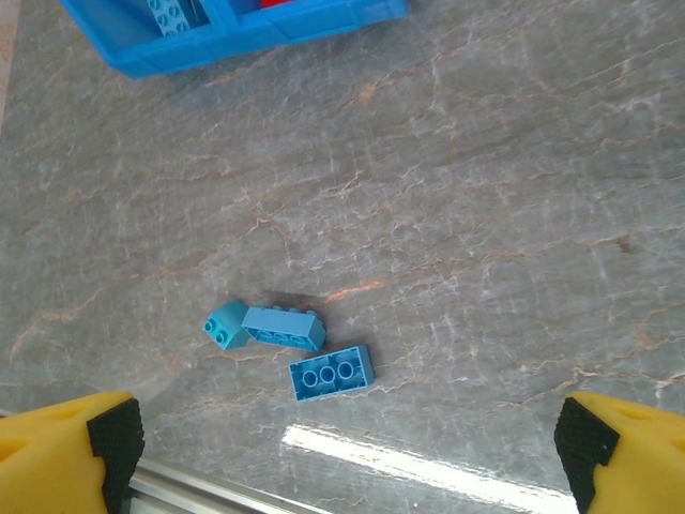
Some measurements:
If the image were rotated 180 degrees, which side of the light blue lego at (340, 372) would the light blue brick at (222, 327) be on, right or left?
Answer: Right.
If a tracker's offset is estimated x minus true x (rightward positive), and it put the estimate on the light blue lego at (340, 372) when the truth was the light blue brick at (222, 327), is the offset positive or negative?
Answer: Positive.
Does the part of the translucent blue plastic bin at (231, 27) lie within pixel columns 0 to width / 2?
Answer: Yes.
